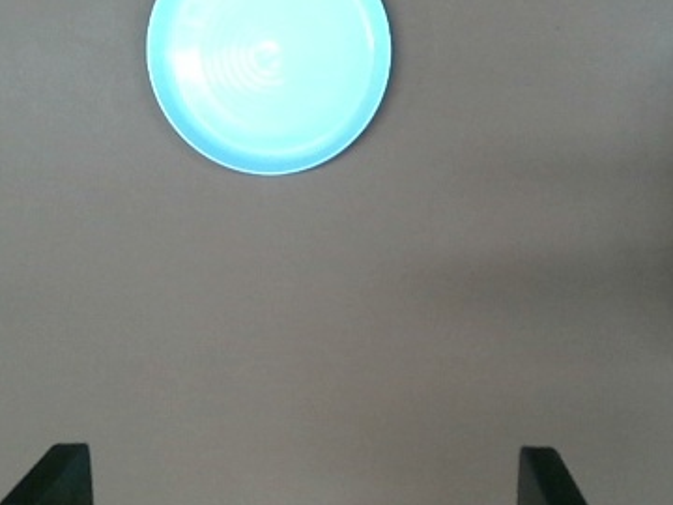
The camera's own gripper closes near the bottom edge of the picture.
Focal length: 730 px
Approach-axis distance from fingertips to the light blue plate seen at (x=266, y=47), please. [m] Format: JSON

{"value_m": 0.408}

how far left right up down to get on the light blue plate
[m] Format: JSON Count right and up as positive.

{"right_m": -0.055, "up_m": 0.155}

